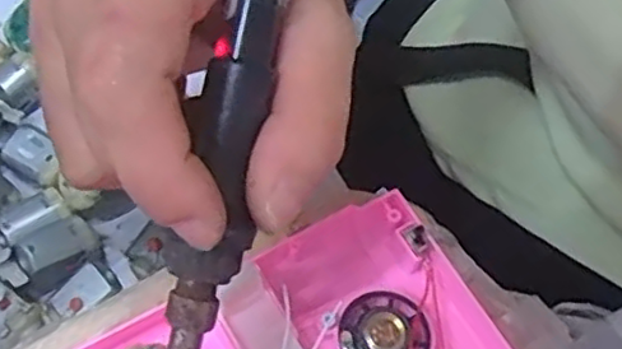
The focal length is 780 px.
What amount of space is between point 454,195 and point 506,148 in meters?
0.051

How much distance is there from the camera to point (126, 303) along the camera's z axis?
237 millimetres

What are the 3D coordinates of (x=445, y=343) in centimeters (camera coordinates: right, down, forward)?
(4.2, 5.3, 24.9)

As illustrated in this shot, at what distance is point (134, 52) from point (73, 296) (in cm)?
13.1

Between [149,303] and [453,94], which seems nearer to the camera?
[149,303]

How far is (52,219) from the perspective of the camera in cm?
27.4

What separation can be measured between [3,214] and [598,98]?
20.6 centimetres

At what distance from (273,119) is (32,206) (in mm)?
130

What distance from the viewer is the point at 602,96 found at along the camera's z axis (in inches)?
9.87

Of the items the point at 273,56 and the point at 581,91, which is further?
the point at 581,91

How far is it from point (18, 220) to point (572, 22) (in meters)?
0.198

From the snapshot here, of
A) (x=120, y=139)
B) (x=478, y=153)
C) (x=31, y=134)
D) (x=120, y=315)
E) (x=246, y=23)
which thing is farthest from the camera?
(x=478, y=153)

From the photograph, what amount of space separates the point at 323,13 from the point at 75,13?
6.2cm

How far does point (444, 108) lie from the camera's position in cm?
38.4

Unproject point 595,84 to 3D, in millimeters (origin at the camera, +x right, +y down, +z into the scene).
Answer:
(89, -28, 250)

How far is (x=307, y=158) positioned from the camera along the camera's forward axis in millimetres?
187

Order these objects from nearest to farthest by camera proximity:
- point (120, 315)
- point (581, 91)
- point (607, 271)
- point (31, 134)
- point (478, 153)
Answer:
1. point (120, 315)
2. point (581, 91)
3. point (31, 134)
4. point (607, 271)
5. point (478, 153)

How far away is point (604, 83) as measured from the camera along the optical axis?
9.68 inches

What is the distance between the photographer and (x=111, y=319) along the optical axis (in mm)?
234

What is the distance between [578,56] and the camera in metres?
0.249

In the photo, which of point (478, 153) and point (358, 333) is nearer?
point (358, 333)

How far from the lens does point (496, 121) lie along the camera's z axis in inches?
14.26

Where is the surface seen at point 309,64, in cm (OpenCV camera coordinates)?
(-0.1, -2.7, 19.2)
